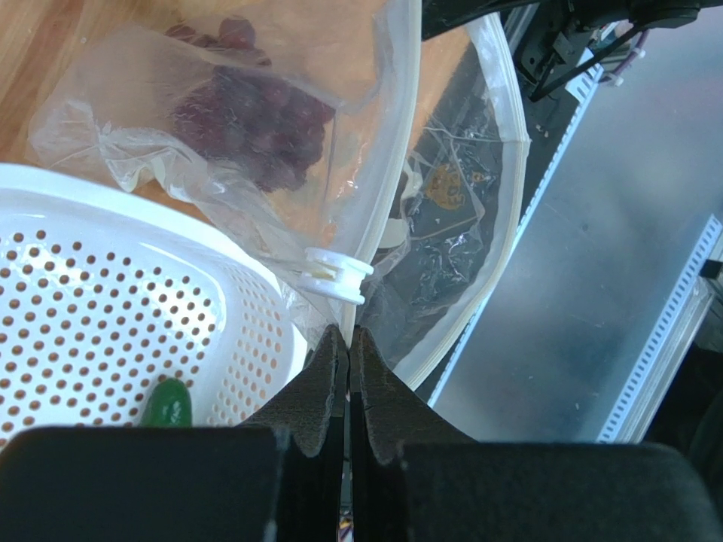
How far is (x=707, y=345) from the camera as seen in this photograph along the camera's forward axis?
0.824 meters

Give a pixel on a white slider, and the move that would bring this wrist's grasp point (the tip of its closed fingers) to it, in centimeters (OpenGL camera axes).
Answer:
(336, 275), offset (-0.3, 1.9, 1.4)

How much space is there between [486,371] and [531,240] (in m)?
0.154

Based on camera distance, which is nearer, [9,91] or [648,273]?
[9,91]

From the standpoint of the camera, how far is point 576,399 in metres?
0.659

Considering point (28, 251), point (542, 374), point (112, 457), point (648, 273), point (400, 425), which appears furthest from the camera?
point (648, 273)

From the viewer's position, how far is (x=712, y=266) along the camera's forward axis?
2.432 feet

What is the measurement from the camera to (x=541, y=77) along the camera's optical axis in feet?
1.555

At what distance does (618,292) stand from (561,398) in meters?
0.159

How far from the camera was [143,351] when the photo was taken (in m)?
0.356

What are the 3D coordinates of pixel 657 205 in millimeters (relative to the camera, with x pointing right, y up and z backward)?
(386, 86, -643)

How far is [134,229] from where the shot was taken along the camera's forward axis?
0.326 meters

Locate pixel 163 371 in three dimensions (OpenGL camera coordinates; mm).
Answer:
(-150, -76, -366)

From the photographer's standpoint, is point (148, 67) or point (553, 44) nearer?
point (148, 67)

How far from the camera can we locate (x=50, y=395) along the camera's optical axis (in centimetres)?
33.0

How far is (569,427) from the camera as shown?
66.8cm

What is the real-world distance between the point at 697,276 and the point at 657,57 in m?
0.352

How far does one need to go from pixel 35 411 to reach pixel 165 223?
18.2 cm
